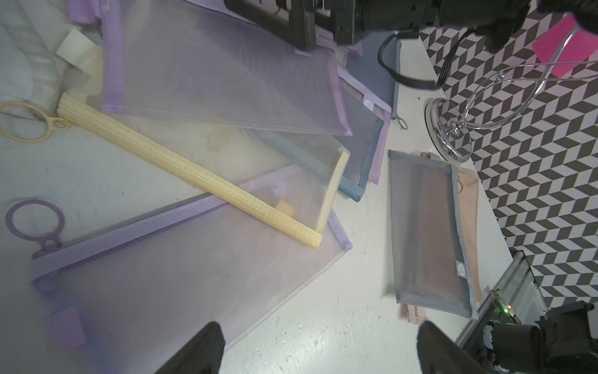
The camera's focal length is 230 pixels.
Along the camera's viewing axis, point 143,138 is 197 millimeters out.
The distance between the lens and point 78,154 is 174 millimeters.
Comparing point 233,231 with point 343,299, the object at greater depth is point 343,299.
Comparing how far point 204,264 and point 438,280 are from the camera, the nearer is point 204,264.
